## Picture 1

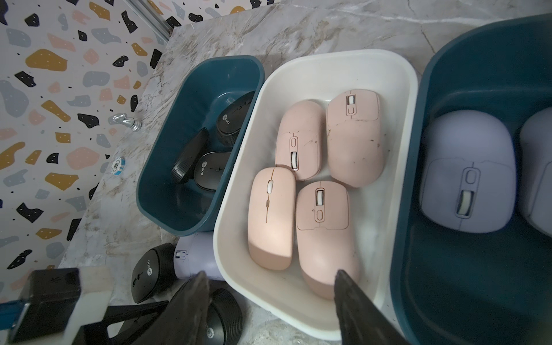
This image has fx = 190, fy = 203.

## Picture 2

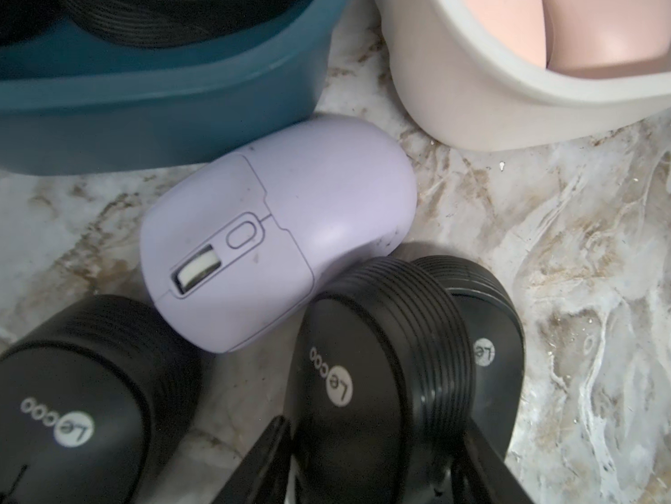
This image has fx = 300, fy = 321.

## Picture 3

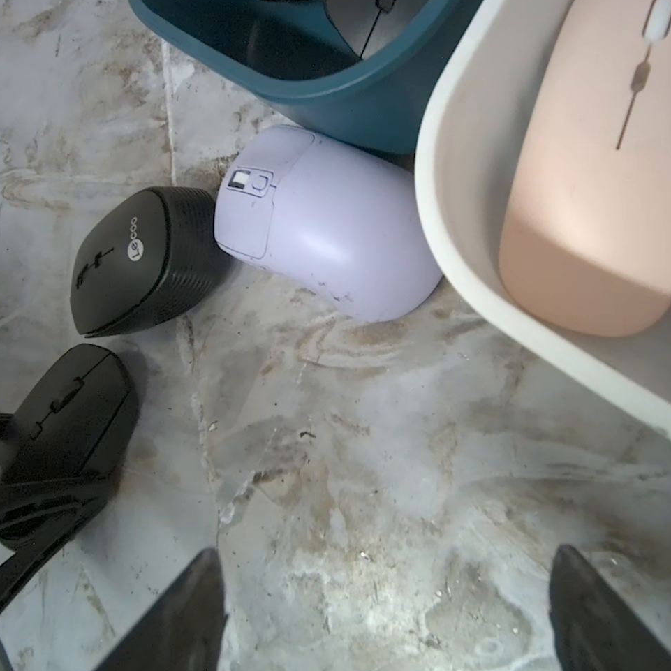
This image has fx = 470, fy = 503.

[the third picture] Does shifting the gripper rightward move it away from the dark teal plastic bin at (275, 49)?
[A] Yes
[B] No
[A] Yes
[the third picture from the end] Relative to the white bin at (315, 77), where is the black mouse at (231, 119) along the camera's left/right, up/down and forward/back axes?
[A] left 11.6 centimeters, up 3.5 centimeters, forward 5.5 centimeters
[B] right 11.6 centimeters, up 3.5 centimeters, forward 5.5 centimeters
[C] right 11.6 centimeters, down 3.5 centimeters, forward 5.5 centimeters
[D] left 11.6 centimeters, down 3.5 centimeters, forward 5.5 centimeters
[D] left 11.6 centimeters, down 3.5 centimeters, forward 5.5 centimeters
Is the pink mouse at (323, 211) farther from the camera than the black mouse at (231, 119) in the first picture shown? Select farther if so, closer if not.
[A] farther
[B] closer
[B] closer
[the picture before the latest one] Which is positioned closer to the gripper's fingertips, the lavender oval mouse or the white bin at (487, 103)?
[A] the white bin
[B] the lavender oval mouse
[B] the lavender oval mouse
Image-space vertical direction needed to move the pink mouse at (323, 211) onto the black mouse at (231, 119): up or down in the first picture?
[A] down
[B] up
[B] up
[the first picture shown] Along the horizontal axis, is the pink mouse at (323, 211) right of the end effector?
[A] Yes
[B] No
[A] Yes
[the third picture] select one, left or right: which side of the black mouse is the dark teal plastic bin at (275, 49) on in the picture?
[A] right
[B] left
[A] right
